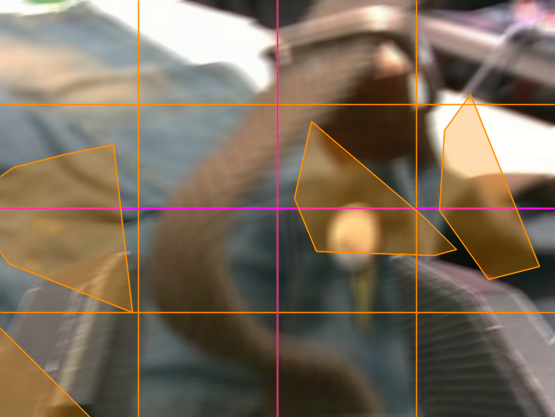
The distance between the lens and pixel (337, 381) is sixteen centimetres.
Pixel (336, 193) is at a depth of twenty centimetres.
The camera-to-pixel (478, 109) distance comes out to sixty centimetres.
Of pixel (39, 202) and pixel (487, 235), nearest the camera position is pixel (487, 235).
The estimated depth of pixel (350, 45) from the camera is sixteen centimetres.
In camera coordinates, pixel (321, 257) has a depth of twenty-one centimetres.
